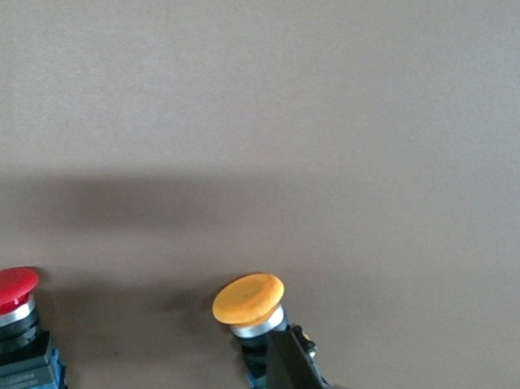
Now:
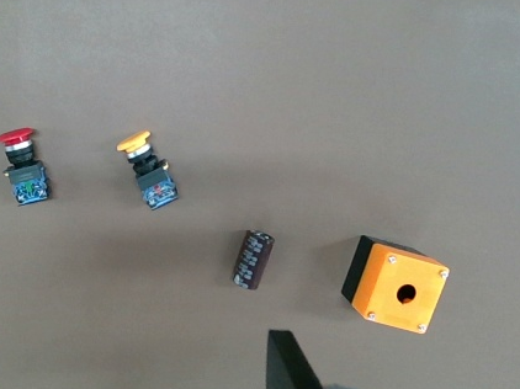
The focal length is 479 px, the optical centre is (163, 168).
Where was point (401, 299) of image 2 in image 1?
out of view
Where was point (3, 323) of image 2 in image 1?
out of view
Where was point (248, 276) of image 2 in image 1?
out of view
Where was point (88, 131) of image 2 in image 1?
[148, 271]
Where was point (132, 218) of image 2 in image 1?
out of view
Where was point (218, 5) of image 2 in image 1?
[407, 32]
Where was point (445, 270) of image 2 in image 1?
out of view
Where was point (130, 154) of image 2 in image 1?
[241, 330]
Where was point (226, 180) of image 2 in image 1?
[407, 360]
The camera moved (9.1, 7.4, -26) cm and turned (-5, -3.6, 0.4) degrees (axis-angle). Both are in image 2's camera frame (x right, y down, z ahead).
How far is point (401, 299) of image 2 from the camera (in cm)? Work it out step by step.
Same point in image 1: out of view, so can't triangulate
Depth by eye ~ 51.0 cm
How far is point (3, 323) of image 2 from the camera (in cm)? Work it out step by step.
Same point in image 1: out of view, so can't triangulate
Depth by eye ~ 55.9 cm
